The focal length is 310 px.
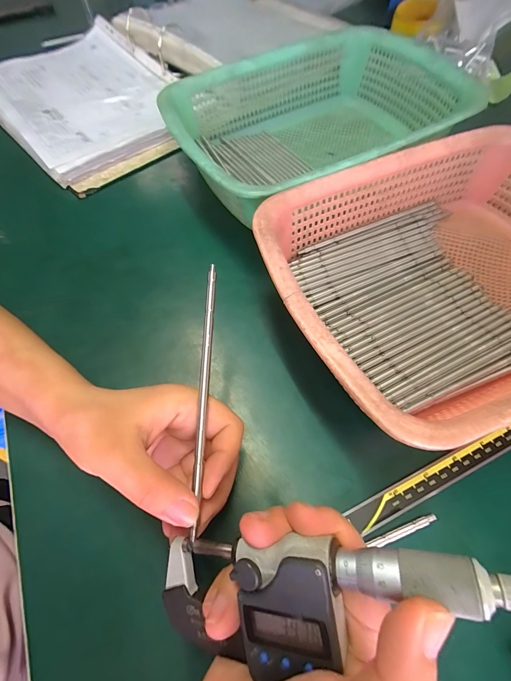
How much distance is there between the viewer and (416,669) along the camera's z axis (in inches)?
3.79

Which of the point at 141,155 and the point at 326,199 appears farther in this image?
the point at 141,155

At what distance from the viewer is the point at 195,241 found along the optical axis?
0.336 metres

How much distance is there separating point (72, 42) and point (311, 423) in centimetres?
70.7

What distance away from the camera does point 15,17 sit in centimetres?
56.1

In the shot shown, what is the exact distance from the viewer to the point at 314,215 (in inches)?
11.00

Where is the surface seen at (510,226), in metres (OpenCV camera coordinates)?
(0.260, -0.116, 0.319)

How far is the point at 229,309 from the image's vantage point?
0.298 meters

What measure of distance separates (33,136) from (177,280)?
0.284 m

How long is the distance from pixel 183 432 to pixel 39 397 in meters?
0.087

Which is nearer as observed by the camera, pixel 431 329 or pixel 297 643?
pixel 297 643

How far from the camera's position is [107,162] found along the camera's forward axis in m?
0.379

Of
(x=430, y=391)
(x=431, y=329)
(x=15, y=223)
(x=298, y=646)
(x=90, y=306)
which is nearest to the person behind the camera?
(x=298, y=646)

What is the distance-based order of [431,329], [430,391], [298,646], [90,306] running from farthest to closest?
1. [90,306]
2. [431,329]
3. [430,391]
4. [298,646]

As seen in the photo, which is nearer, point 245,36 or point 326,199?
point 326,199

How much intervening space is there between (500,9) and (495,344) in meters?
0.484

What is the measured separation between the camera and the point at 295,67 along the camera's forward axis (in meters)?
0.382

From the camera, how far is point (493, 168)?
0.303 meters

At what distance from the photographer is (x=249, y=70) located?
14.16 inches

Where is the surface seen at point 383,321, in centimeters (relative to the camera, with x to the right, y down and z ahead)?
(10.7, -1.6, 26.2)

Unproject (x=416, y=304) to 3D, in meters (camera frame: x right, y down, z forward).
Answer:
(0.140, -0.031, 0.272)

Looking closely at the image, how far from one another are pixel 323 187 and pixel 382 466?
0.742ft

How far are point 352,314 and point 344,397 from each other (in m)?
0.071
